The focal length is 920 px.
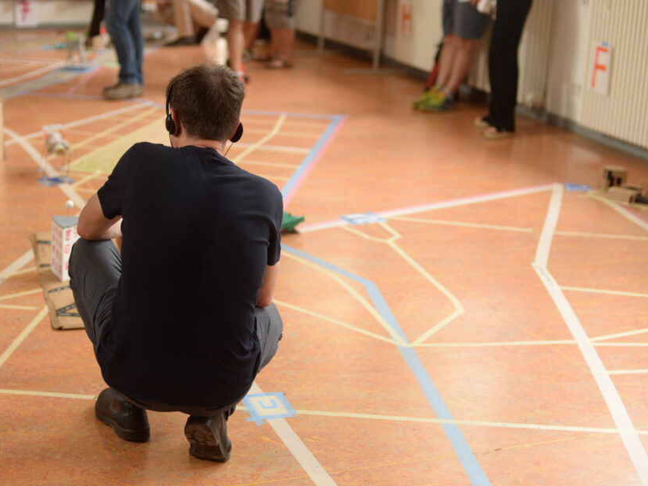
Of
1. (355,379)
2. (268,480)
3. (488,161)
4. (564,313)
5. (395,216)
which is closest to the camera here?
(268,480)

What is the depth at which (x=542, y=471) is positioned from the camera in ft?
7.54

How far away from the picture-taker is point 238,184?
194 centimetres

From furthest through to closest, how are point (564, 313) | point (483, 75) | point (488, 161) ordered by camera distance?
point (483, 75) > point (488, 161) > point (564, 313)

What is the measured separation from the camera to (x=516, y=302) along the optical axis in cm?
336

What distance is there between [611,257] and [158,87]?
4182 mm

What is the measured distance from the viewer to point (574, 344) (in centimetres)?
302

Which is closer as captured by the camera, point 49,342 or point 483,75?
point 49,342

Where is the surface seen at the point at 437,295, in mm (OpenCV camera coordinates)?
(413, 192, 3382)

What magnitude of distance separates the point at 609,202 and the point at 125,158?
322cm

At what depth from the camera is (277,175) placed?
190 inches

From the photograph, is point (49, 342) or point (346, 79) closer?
point (49, 342)

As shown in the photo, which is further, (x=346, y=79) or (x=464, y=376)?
(x=346, y=79)

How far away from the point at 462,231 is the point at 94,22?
5.59m

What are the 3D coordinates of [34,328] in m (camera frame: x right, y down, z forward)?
(-0.92, 0.27, 2.91)

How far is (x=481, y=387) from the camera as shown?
271 centimetres

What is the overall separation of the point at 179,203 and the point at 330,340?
1190mm

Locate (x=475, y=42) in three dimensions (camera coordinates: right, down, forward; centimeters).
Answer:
(113, -149, 690)

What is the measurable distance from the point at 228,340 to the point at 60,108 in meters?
4.48

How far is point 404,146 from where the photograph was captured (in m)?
5.63

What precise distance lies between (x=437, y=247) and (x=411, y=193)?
814mm

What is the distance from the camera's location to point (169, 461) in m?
2.25

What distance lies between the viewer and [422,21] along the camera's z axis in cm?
798
